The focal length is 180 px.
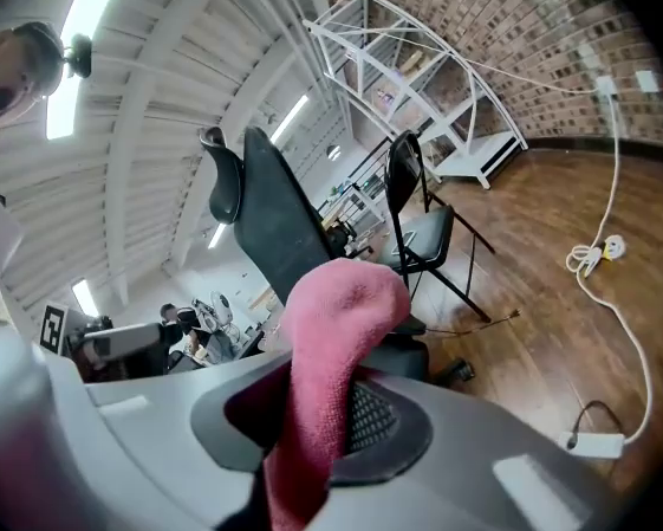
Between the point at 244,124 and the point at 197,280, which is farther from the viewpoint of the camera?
the point at 197,280

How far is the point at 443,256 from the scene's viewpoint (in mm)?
584

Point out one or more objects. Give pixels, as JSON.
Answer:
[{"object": "pink cloth", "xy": [331, 323]}]

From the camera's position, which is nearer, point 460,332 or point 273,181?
point 273,181

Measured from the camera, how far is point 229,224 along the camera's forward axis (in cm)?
56.5

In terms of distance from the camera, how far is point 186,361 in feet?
6.244

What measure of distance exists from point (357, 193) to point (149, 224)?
3506 millimetres

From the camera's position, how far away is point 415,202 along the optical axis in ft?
7.322

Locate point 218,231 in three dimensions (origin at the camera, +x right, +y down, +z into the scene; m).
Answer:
(-2.589, -0.797, 3.582)

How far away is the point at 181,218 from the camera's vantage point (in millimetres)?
2798

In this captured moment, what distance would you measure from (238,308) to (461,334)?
4.733 metres

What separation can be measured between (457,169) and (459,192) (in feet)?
0.716

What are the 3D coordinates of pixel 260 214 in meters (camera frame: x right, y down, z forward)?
(-0.176, -0.129, 0.416)

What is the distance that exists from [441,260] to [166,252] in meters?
4.842

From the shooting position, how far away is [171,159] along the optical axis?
1709 millimetres

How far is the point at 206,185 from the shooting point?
245.0cm

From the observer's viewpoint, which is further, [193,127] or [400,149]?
[193,127]

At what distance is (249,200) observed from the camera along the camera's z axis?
16.53 inches
